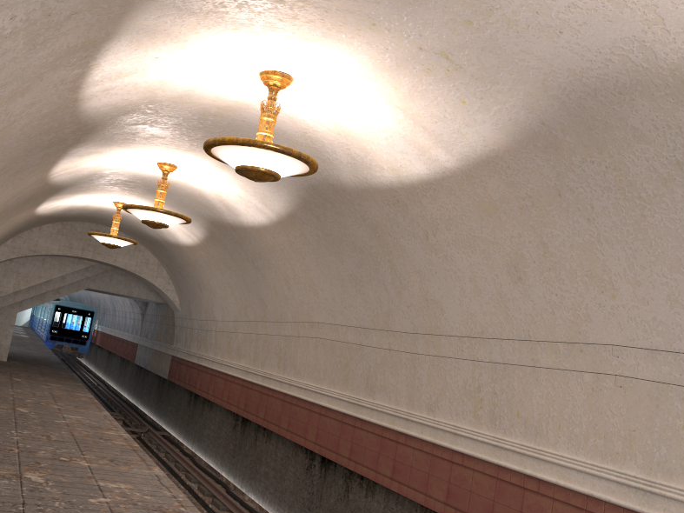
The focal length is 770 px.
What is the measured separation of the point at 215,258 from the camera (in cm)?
1555

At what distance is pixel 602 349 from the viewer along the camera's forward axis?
20.7ft

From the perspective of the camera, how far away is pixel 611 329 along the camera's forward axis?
243 inches

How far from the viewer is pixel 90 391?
28565 millimetres

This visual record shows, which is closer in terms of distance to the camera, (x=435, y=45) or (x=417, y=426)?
(x=435, y=45)

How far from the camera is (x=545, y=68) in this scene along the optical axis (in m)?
5.12

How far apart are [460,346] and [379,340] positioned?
6.16ft

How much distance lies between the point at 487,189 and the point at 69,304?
113 ft

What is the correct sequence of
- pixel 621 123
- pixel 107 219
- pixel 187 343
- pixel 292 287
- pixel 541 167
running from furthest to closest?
1. pixel 187 343
2. pixel 107 219
3. pixel 292 287
4. pixel 541 167
5. pixel 621 123

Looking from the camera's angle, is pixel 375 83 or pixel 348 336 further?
pixel 348 336

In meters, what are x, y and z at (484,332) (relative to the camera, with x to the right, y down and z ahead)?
(1.42, 0.76, 7.77)

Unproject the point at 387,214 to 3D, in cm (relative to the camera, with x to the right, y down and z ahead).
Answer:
(50, -46, 851)

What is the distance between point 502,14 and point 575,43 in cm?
48

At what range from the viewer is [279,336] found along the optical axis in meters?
13.5

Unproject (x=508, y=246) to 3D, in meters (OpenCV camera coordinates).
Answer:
(1.49, -0.09, 6.99)

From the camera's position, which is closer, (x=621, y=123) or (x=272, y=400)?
(x=621, y=123)

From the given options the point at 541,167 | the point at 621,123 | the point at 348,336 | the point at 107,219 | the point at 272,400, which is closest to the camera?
the point at 621,123

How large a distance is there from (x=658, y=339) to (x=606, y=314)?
1.68 feet

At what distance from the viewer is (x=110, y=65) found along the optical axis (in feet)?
19.2

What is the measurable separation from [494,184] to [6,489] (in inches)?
203

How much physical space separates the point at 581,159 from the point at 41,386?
45.3 ft

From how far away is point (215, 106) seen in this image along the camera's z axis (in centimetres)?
785

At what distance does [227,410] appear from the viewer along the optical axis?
16.0 m
